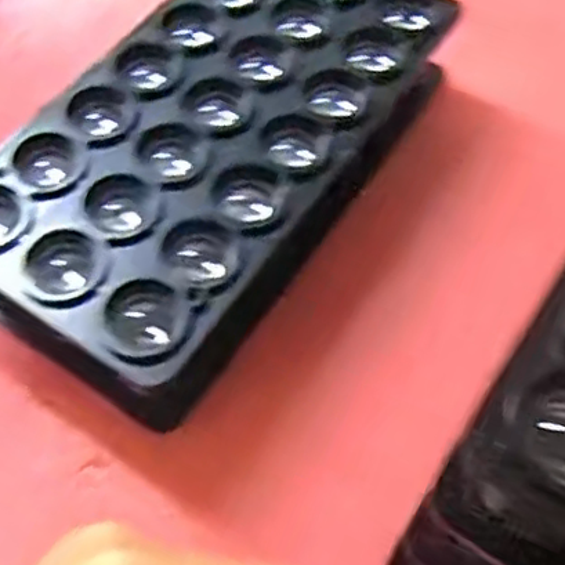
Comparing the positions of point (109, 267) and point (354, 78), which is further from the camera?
point (354, 78)

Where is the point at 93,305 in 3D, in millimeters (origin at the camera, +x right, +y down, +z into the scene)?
(-57, 7, 239)

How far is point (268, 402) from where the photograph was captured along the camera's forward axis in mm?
264

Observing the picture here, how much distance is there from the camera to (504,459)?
152 millimetres

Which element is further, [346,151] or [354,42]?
[354,42]

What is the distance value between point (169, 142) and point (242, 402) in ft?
0.298

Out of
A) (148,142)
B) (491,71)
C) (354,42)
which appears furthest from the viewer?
(491,71)

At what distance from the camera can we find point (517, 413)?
154 millimetres

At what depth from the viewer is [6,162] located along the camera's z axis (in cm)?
26.3

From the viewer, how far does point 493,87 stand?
33.9 centimetres

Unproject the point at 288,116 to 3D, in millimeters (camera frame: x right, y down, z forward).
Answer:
(2, -58, 281)

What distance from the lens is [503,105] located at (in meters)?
0.334

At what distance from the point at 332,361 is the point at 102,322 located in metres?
0.078

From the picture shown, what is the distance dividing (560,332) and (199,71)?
0.575ft

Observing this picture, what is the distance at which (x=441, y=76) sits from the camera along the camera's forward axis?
0.338 metres

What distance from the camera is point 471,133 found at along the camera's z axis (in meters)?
0.324

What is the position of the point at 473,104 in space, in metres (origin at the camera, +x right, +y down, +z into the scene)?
(0.078, -0.073, 0.333)

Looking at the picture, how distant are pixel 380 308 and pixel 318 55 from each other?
0.097 m

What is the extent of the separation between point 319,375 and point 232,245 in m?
0.053

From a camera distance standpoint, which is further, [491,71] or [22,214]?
[491,71]

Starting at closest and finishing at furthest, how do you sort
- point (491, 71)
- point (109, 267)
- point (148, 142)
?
point (109, 267), point (148, 142), point (491, 71)

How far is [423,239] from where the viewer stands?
0.295 m

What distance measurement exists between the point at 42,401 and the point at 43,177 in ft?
0.242
